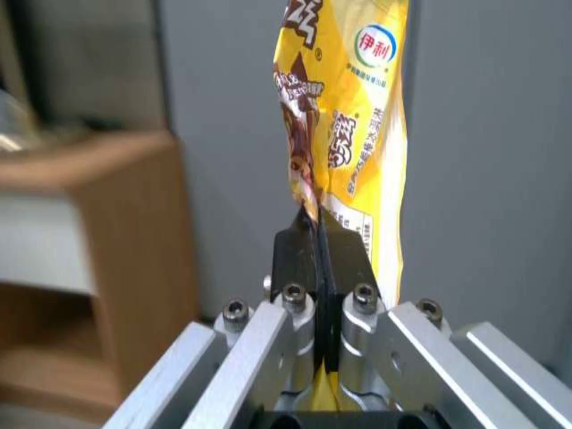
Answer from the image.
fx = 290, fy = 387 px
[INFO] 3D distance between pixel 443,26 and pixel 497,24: 9.5 cm
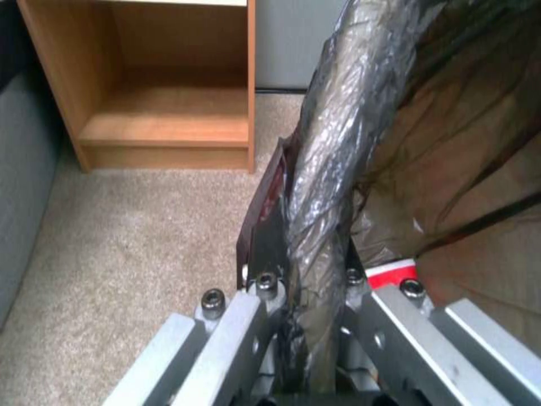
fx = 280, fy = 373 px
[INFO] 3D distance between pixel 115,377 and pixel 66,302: 14.4 cm
